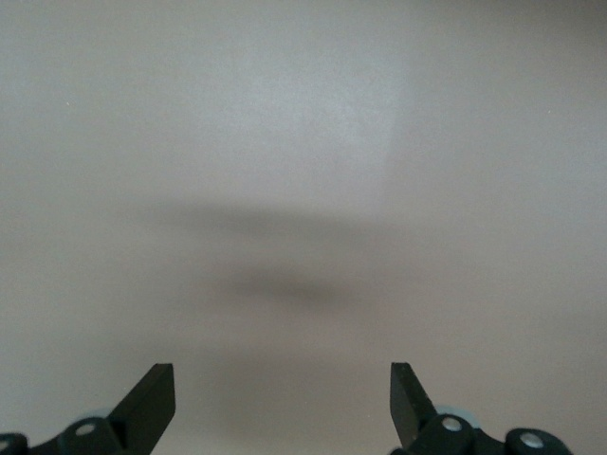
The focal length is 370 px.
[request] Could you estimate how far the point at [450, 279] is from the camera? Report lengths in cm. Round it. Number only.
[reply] 48
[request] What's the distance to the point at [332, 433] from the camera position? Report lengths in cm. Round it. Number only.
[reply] 52
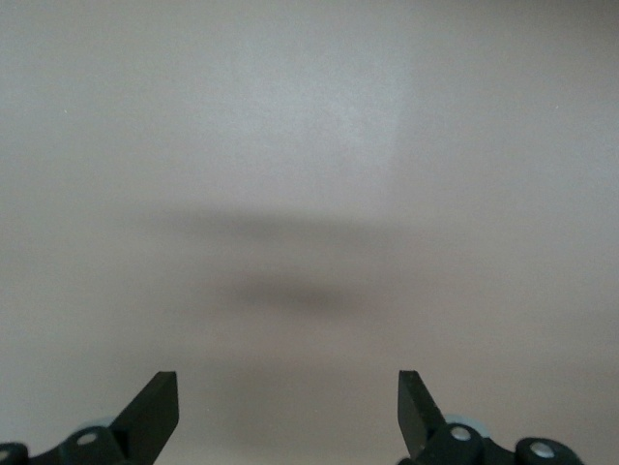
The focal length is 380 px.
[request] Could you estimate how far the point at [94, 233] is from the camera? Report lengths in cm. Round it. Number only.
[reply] 45
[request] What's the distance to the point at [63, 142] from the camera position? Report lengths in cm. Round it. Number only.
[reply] 43
